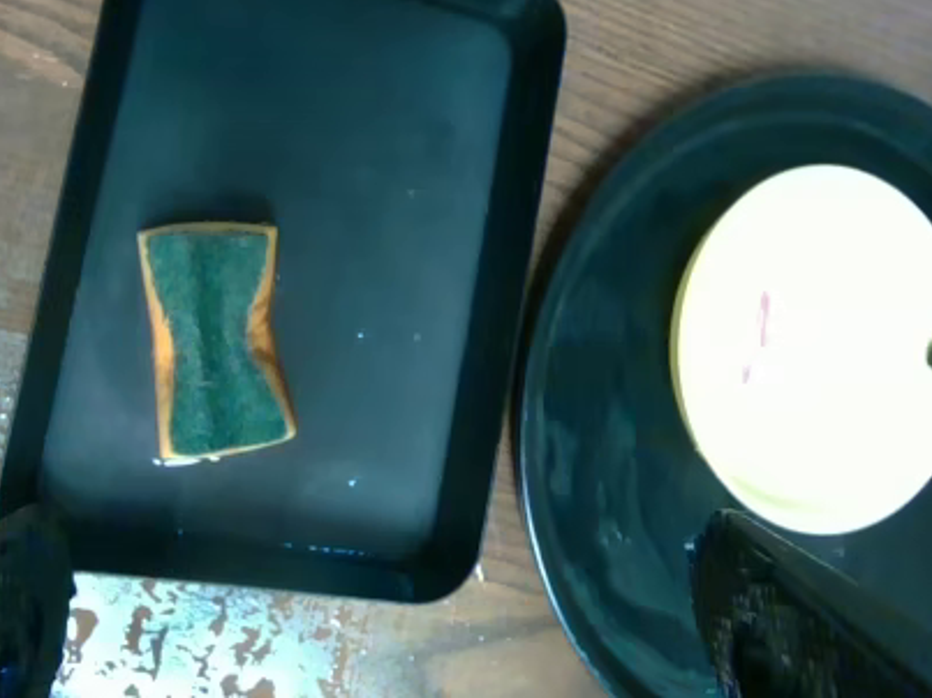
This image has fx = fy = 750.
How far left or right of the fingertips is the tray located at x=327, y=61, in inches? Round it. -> left by 1
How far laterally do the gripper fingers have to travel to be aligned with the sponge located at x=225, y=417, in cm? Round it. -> left by 6
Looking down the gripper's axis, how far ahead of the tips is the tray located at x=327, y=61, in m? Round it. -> 0.28
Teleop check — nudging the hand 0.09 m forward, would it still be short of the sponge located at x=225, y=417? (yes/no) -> yes
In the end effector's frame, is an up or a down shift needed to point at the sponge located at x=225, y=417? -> down
